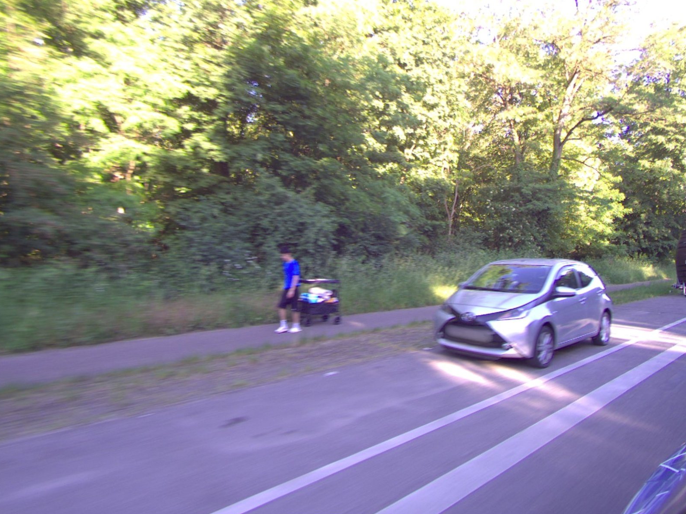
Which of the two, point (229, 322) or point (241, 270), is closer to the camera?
point (229, 322)

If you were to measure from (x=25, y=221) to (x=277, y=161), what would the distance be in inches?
293

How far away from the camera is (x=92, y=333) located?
284 inches

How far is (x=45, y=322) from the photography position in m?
6.90

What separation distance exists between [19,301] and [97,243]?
1.77 m

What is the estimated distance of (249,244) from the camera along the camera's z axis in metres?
11.4

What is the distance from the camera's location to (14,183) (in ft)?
25.1

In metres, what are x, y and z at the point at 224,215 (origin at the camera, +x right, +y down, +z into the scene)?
(-3.57, -1.20, 12.73)

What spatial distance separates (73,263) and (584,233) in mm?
31213

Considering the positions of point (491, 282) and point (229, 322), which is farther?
point (229, 322)

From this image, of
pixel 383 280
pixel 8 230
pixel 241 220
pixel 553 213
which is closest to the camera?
pixel 8 230

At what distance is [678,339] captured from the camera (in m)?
7.92

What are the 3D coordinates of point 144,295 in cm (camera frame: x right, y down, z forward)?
(-385, 71, 818)

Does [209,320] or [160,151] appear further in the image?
[160,151]

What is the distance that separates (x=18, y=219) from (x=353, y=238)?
30.1 ft

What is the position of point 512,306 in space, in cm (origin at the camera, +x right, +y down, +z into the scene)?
(231, 64, 590)

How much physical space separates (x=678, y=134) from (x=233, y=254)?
39.4 meters

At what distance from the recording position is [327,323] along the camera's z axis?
9754mm

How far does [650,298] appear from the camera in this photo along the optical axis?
15656 mm

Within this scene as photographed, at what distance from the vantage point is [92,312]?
296 inches

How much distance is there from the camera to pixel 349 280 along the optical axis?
11.6 m

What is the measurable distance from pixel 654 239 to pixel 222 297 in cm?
3933

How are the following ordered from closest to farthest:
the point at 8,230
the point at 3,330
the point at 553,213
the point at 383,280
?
1. the point at 3,330
2. the point at 8,230
3. the point at 383,280
4. the point at 553,213
